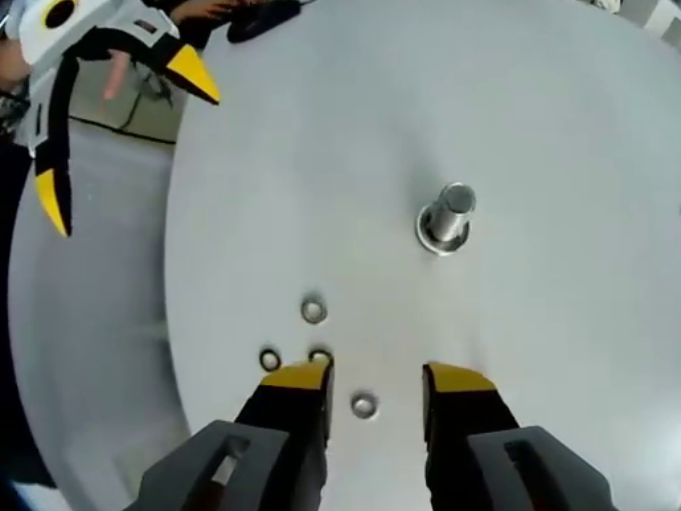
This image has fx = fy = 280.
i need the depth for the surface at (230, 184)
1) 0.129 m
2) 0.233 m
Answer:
2
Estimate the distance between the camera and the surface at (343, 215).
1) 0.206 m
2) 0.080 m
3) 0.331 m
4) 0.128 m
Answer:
1
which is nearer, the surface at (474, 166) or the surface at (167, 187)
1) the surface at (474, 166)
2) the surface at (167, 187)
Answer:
1
